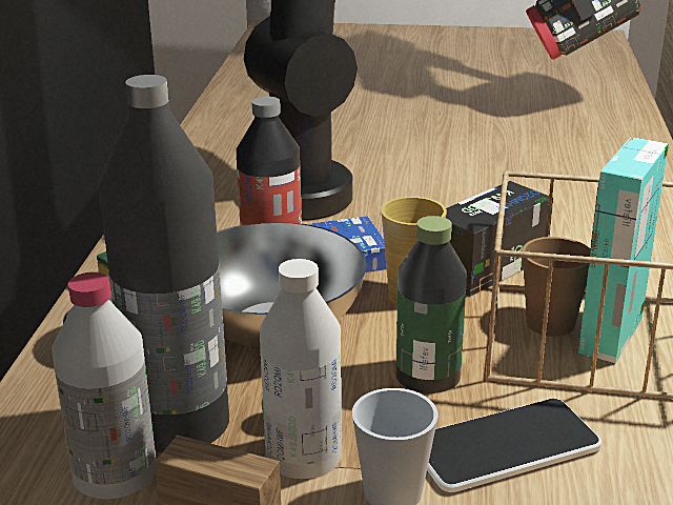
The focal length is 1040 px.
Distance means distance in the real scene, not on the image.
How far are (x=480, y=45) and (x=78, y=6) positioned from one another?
71.7cm

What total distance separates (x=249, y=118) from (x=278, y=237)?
516 millimetres

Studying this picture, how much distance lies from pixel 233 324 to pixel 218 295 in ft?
0.37

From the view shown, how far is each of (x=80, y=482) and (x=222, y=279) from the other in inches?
12.29

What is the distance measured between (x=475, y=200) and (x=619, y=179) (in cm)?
24.7

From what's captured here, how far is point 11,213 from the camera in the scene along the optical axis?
4.884 ft

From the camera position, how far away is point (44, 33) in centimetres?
157.8

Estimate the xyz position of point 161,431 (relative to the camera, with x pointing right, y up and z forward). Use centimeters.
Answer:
(-14.6, -14.9, 86.3)

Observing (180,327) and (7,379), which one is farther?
(7,379)

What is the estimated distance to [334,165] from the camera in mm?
1326

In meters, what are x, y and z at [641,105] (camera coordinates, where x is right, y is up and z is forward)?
(0.476, 0.229, 1.616)

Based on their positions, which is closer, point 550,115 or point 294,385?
point 294,385

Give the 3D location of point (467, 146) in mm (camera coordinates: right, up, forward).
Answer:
(186, 150, 1472)

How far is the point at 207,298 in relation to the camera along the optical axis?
0.82 meters

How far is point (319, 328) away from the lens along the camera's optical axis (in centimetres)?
78.9

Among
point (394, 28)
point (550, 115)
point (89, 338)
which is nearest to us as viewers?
point (89, 338)

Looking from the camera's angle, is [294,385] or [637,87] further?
[637,87]

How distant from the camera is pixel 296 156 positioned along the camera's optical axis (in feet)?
3.68

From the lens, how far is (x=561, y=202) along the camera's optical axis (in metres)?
1.31

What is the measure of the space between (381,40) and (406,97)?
0.32 meters

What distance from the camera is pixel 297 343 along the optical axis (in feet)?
2.58

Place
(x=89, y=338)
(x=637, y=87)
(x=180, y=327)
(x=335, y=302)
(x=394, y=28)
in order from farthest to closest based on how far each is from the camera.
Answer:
(x=394, y=28)
(x=637, y=87)
(x=335, y=302)
(x=180, y=327)
(x=89, y=338)

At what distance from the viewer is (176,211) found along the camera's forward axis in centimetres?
77.3
